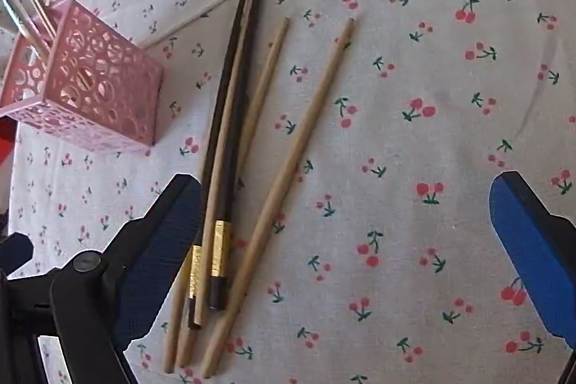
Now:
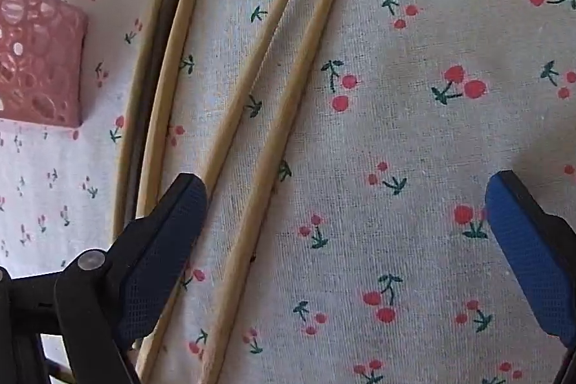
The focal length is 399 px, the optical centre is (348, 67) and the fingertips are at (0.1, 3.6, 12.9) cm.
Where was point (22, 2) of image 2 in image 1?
[121, 50]
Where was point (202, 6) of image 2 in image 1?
[255, 66]
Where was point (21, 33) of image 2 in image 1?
[118, 71]
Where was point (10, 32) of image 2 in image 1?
[111, 69]
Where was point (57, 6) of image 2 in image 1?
[143, 58]
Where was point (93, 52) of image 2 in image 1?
[168, 94]
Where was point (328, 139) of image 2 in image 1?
[337, 145]
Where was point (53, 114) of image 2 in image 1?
[136, 133]
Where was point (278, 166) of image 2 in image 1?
[302, 163]
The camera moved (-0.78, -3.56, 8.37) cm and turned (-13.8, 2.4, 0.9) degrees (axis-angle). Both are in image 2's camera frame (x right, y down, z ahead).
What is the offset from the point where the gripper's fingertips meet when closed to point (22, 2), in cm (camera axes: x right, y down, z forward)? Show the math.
Same point in image 1: (121, 50)
Lens distortion: too large to triangulate
Depth by eye ≈ 14.7 cm
Right of the camera ≈ -16.2 cm
Down from the camera ≈ -3.2 cm
Offset = (right, down, depth) − fingertips = (-16.2, -3.2, 14.7) − (0.1, 3.6, 12.9) = (-16.3, -6.8, 1.8) cm
Would closing now pinch that exact spot? no
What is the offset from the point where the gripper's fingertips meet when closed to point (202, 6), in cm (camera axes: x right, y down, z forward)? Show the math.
Same point in image 1: (255, 66)
Lens distortion: too large to triangulate
Depth by eye ≈ 16.7 cm
Right of the camera ≈ -6.5 cm
Down from the camera ≈ -2.7 cm
Offset = (right, down, depth) − fingertips = (-6.5, -2.7, 16.7) − (0.1, 3.6, 12.9) = (-6.6, -6.3, 3.8) cm
Would closing now pinch that exact spot? no
